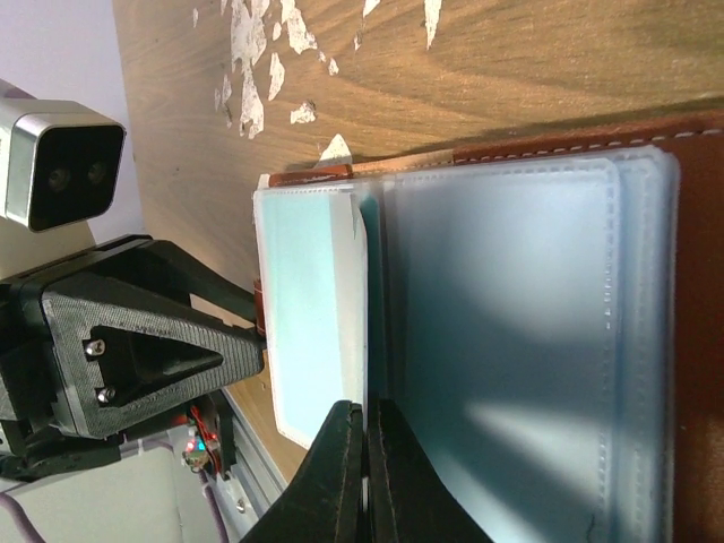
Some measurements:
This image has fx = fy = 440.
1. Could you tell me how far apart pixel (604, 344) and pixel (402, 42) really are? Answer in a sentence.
Measured in 3D, the distance from pixel (604, 344) to pixel (402, 42) is 8.2 cm.
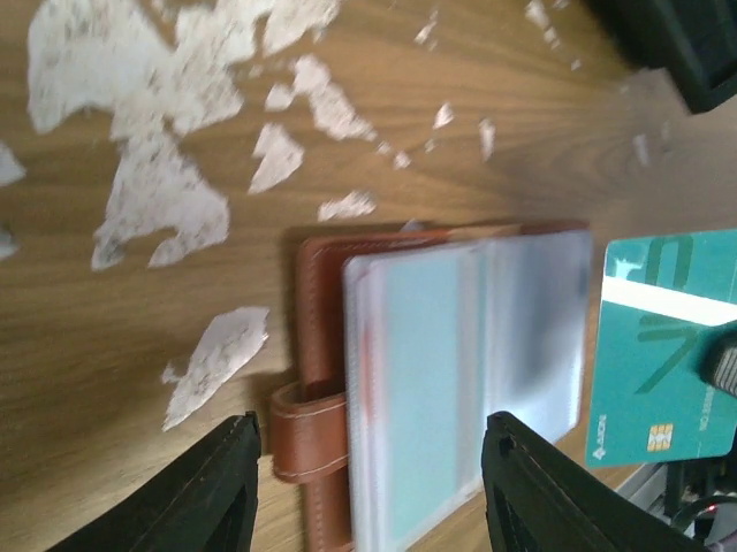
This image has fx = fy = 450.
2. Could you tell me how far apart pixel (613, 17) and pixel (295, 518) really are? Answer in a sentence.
Measured in 3D, the distance from pixel (613, 17) to pixel (295, 518) is 25.6 cm.
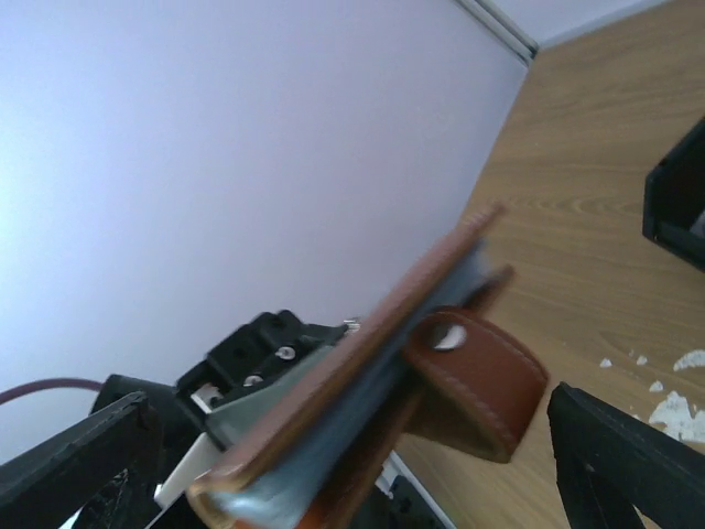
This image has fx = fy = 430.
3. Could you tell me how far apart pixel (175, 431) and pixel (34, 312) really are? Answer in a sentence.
Measured in 3D, the distance from pixel (175, 431) to pixel (34, 312) is 49.0 cm.
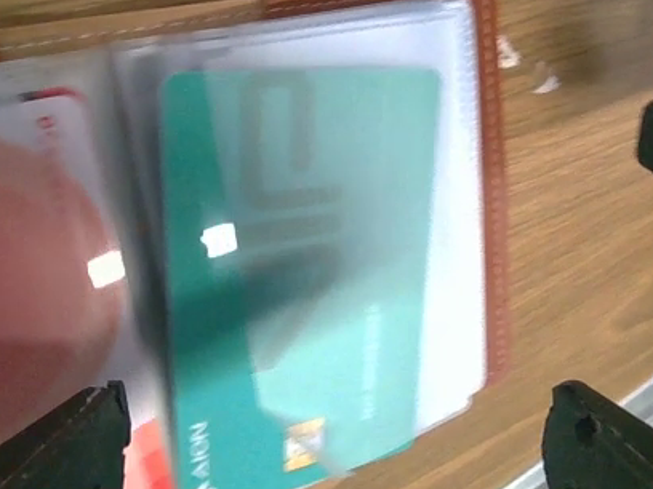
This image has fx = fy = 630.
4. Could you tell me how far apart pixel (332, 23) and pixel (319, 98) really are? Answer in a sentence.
Measured in 3D, the distance from pixel (332, 23) to pixel (319, 98) is 1.4 cm.
